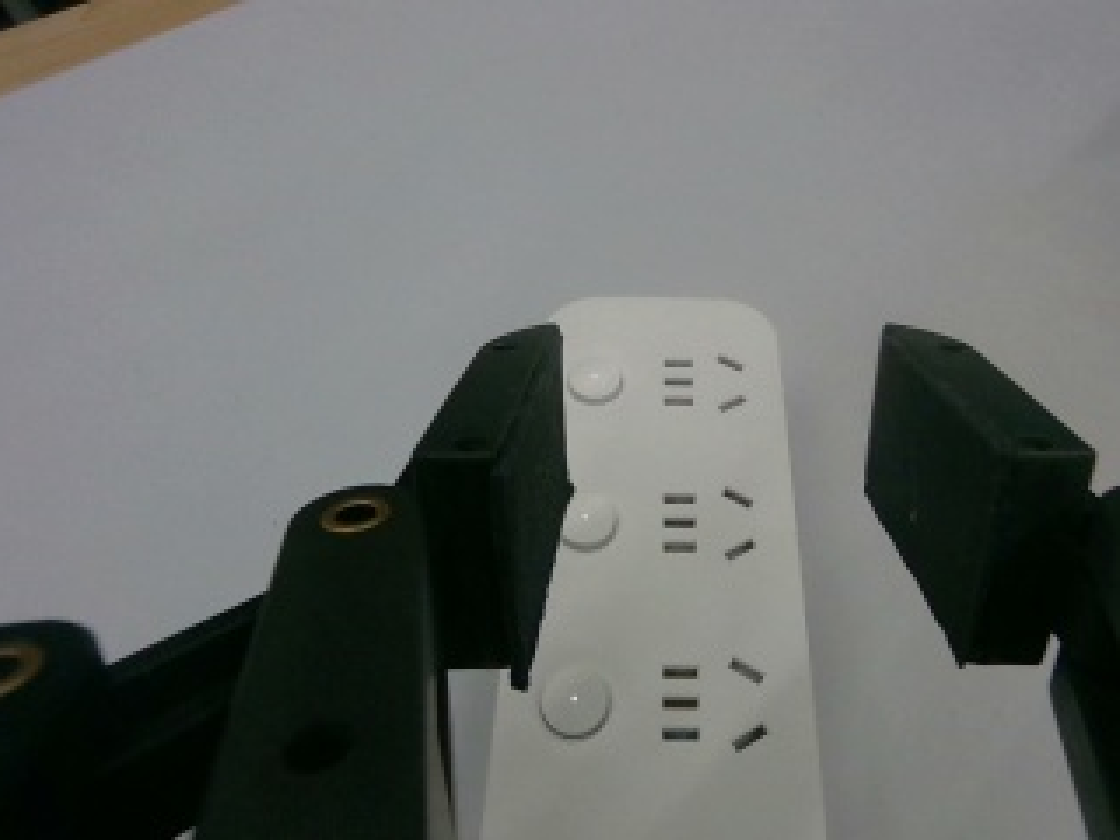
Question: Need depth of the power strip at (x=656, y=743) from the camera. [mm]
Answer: 156 millimeters

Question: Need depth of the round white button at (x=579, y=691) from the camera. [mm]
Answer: 161 millimeters

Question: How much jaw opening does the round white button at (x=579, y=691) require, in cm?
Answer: 1.5 centimeters

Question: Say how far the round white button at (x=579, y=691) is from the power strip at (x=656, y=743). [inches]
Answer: 0.8 inches

